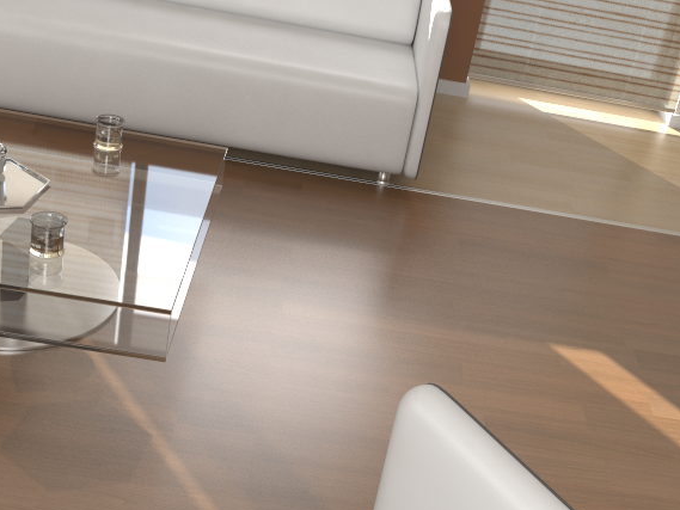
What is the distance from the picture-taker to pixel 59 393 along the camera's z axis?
2403 millimetres

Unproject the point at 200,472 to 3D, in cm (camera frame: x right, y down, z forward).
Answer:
(-29, 45, 225)

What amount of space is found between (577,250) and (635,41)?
1586 millimetres

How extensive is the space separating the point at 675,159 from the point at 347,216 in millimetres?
1773

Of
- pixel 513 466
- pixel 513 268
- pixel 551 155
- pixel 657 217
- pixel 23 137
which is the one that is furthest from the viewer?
pixel 551 155

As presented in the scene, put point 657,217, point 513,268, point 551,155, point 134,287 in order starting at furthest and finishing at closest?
1. point 551,155
2. point 657,217
3. point 513,268
4. point 134,287

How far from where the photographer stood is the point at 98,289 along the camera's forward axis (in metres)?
2.24

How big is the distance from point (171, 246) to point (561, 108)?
283cm

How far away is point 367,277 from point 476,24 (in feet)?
6.22

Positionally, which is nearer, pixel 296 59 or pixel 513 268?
pixel 513 268

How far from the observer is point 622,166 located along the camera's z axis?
428 centimetres

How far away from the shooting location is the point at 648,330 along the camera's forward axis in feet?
10.2

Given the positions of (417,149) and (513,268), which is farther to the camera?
(417,149)

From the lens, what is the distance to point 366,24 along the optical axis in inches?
156

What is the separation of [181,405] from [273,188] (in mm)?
1244

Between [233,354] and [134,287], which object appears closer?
[134,287]

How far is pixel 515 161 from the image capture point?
4.13 m

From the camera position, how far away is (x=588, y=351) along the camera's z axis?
2.94 meters

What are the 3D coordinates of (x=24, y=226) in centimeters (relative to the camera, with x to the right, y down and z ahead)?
(-71, -7, 242)

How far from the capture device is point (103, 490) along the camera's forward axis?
216 cm

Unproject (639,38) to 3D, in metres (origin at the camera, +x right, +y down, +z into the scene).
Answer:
(1.35, -0.97, 4.67)

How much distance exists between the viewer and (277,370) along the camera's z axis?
2618mm

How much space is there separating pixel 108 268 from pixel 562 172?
228 centimetres
